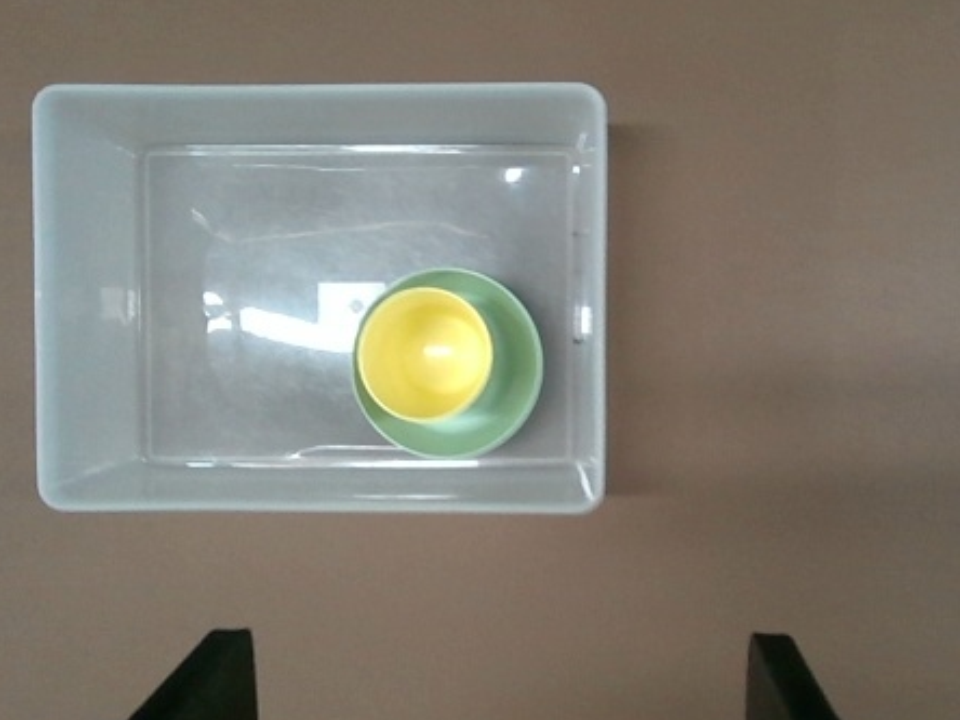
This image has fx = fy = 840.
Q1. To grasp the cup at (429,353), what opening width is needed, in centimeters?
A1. 11.9 centimeters

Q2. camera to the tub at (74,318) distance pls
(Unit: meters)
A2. I'd say 0.502 meters.

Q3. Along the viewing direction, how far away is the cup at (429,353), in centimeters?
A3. It's about 50.4 centimeters away.

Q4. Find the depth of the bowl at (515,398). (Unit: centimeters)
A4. 53.2 centimeters.

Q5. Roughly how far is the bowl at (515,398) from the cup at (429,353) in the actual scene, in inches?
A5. Straight line: 2.5 inches.

